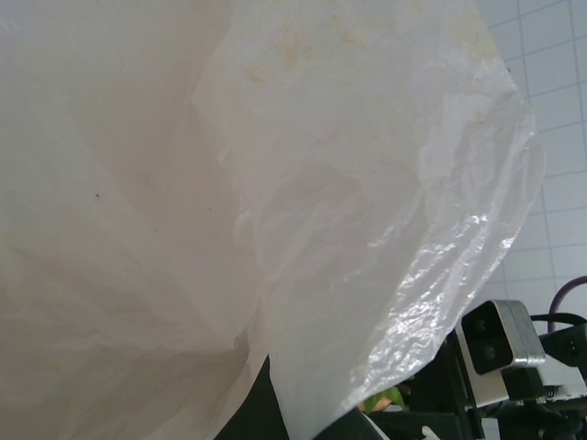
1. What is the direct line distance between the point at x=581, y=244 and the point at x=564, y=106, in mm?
251 mm
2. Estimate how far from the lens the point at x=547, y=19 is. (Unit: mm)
623 mm
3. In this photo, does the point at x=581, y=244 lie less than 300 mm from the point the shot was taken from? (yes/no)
no
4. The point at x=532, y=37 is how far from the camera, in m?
0.635 m
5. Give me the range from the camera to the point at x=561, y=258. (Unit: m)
0.667 m
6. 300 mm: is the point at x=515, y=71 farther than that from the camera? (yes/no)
yes
